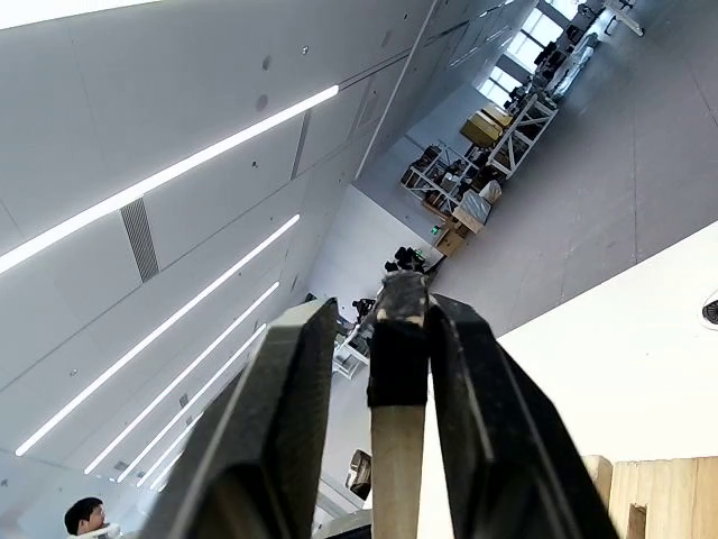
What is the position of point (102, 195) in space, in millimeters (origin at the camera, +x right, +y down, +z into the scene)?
(-1376, -464, 1747)

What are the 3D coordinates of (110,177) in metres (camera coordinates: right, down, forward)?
(-1.328, -0.553, 1.737)

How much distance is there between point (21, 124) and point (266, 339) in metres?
1.861

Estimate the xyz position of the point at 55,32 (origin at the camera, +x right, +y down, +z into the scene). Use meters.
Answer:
(-1.133, -0.913, 1.185)

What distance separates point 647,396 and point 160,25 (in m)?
2.089

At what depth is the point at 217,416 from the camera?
2.20 inches

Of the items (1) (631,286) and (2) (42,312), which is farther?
(2) (42,312)

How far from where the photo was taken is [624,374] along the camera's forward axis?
348mm

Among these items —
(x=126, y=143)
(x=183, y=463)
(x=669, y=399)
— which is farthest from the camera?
(x=126, y=143)

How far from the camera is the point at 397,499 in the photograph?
8.7 cm

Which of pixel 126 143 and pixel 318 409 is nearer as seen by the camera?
pixel 318 409

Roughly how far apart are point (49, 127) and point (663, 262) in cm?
198.4

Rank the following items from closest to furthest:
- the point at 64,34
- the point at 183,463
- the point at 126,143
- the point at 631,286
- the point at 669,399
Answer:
the point at 183,463
the point at 669,399
the point at 631,286
the point at 64,34
the point at 126,143

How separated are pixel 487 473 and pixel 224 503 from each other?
0.039 meters

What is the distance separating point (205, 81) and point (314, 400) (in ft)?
7.625

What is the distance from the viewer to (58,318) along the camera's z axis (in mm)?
2022

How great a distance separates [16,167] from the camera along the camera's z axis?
1327mm

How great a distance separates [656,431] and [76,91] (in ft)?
6.617

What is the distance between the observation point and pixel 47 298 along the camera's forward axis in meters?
1.854

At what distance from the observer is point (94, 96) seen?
1445mm

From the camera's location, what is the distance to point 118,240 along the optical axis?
6.731 feet

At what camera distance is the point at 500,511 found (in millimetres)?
52

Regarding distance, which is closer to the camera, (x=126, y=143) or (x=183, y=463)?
(x=183, y=463)
